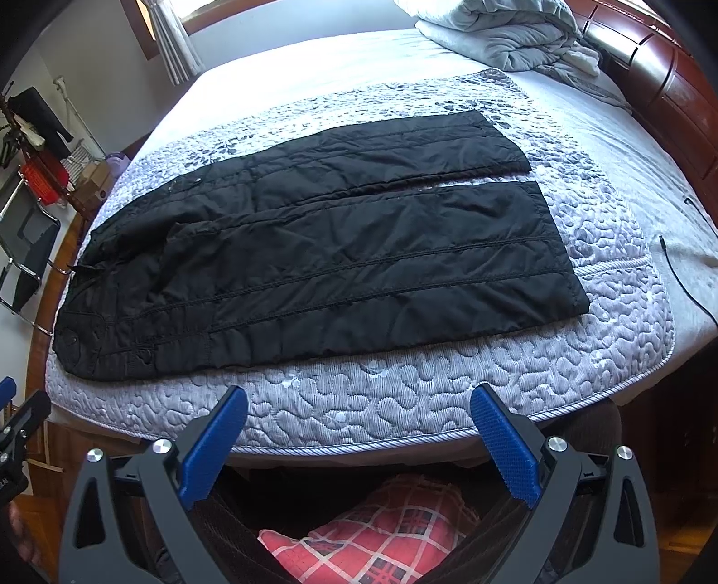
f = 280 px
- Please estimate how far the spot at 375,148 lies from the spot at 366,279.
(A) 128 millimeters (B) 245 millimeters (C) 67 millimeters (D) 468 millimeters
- (B) 245 millimeters
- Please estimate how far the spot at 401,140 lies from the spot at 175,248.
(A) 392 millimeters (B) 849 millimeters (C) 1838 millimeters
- (A) 392 millimeters
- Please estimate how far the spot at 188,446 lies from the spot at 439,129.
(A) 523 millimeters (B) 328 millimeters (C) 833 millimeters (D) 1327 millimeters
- (A) 523 millimeters
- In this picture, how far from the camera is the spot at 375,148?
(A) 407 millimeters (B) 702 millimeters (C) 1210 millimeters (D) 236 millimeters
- (A) 407 millimeters
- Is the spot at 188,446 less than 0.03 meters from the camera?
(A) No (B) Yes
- (A) No
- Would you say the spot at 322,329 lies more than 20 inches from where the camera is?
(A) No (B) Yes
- (A) No
